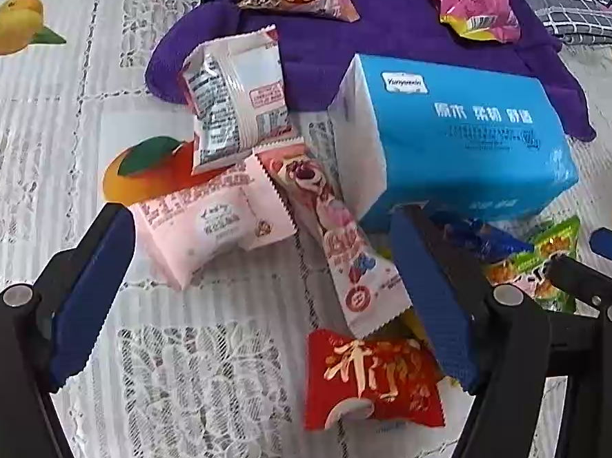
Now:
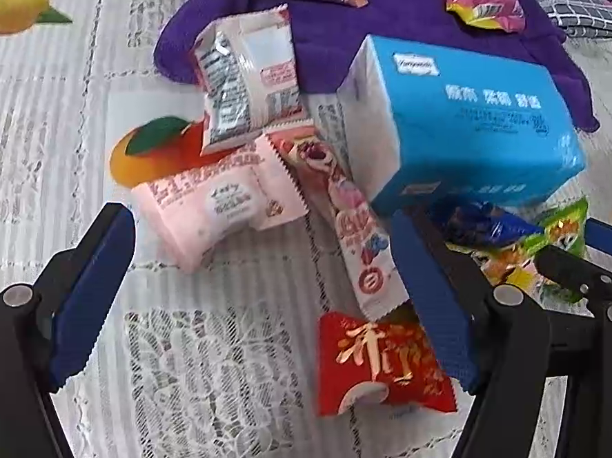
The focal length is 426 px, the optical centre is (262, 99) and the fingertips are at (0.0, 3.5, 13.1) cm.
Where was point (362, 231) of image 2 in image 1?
[350, 249]
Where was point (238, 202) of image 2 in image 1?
[227, 222]
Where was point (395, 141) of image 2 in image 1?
[382, 162]
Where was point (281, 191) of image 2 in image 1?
[269, 211]
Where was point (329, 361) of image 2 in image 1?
[317, 377]
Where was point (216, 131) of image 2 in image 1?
[206, 152]
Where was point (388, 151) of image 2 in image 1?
[375, 171]
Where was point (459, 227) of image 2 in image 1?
[449, 244]
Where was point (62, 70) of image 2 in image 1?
[56, 90]
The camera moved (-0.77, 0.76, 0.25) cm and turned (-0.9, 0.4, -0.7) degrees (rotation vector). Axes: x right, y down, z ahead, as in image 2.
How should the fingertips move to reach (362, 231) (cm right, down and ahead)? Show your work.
In image 1: (350, 249)
Lens distortion: small
Without the rotation = (350, 249) rotated by (0.9, -0.4, 0.7) degrees = (345, 242)
Shift in x = 345 - 362 = -17 px
Pixels from centre = 345 - 262 = 83 px
Depth = (focal length * move right - pixels from centre * move ahead) / shift = (426 * (-0.77) - 83 * 0.25) / (-17) = (-328.02 - 20.75) / (-17) = -348.77 / (-17) = 20.5 cm
Right of the camera ≈ 5.1 cm
Down from the camera ≈ 6.7 cm
From the fingertips = (right, down, depth) - fingertips = (5.1, 6.7, 20.5) - (0.0, 3.5, 13.1) = (5.1, 3.2, 7.4) cm
Between the fingers? no
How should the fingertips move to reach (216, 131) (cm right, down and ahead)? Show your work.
In image 1: (206, 152)
Lens distortion: small
Without the rotation = (206, 152) rotated by (0.9, -0.4, 0.7) degrees = (202, 145)
Shift in x = 202 - 216 = -14 px
Pixels from centre = 202 - 262 = -60 px
Depth = (focal length * move right - pixels from centre * move ahead) / shift = (426 * (-0.77) - (-60) * 0.25) / (-14) = (-328.02 - (-15)) / (-14) = -313.02 / (-14) = 22.4 cm
Right of the camera = (x - centre x) * depth / focal length = (216 - 262) * 22.4 / 426 = -2.4 cm
Down from the camera = (y - centre y) * depth / focal length = (131 - 99) * 22.4 / 426 = 1.7 cm
From the fingertips = (right, down, depth) - fingertips = (-2.4, 1.7, 22.4) - (0.0, 3.5, 13.1) = (-2.4, -1.8, 9.3) cm
Between the fingers? no
